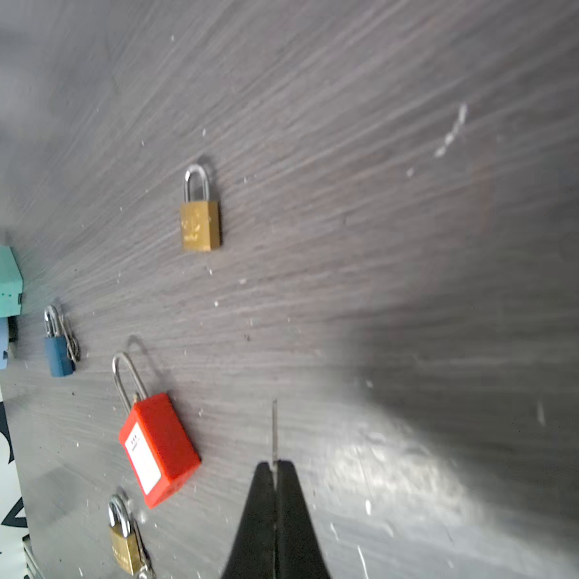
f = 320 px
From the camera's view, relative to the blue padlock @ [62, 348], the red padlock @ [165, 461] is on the right.
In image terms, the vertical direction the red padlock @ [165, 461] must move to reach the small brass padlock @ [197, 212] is up.
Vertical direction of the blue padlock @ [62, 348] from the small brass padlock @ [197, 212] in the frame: down
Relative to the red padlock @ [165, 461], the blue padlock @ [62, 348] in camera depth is farther.
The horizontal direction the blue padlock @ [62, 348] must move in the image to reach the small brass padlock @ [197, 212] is right.
